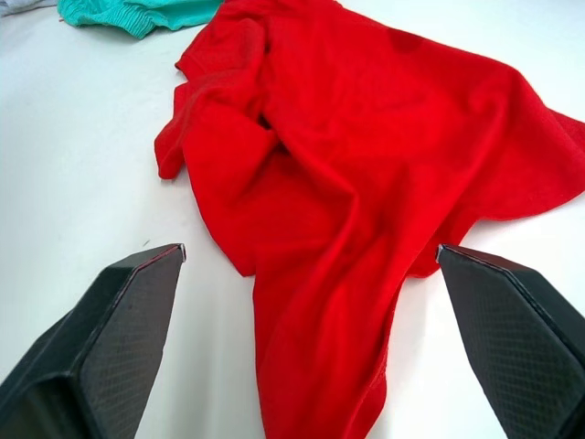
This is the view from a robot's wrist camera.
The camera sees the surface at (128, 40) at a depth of 42 cm.
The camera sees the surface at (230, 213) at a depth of 23 cm.
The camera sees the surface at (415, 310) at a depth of 18 cm.
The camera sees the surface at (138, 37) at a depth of 41 cm.
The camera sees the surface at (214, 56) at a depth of 36 cm.
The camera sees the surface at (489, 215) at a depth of 20 cm.
